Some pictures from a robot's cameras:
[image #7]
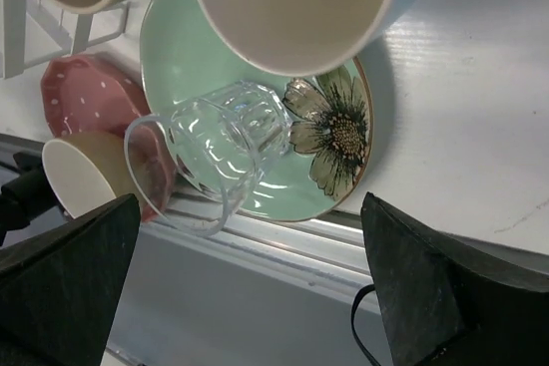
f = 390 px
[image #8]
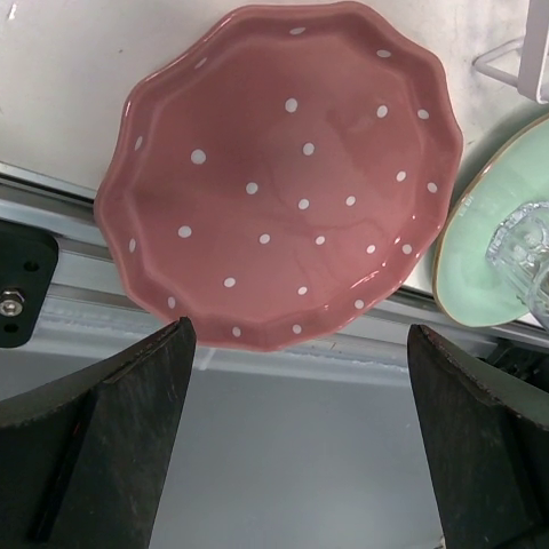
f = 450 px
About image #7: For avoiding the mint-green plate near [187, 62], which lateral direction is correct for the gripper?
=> Right
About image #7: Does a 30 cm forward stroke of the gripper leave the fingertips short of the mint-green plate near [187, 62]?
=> No
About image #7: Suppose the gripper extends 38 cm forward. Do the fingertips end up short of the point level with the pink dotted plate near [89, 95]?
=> No
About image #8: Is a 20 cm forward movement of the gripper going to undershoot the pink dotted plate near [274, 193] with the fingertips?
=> No
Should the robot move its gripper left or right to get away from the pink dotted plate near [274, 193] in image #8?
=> Right
